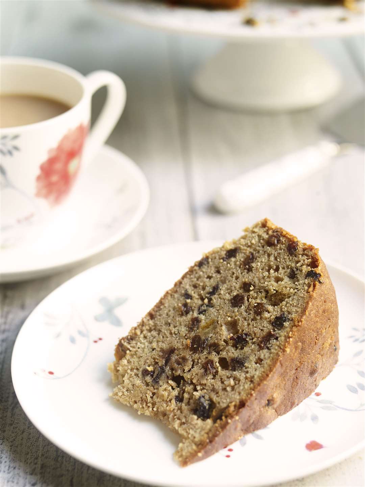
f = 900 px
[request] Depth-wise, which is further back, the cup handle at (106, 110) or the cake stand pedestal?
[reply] The cake stand pedestal
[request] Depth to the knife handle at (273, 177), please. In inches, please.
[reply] 23.0 inches
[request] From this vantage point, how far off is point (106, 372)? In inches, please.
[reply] 17.0 inches
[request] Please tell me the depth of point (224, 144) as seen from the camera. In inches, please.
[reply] 25.6 inches
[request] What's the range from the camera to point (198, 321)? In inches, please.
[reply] 17.2 inches
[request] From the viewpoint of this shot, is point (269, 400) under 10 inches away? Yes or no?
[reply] No
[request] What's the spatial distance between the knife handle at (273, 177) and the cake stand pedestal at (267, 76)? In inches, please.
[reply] 4.7 inches
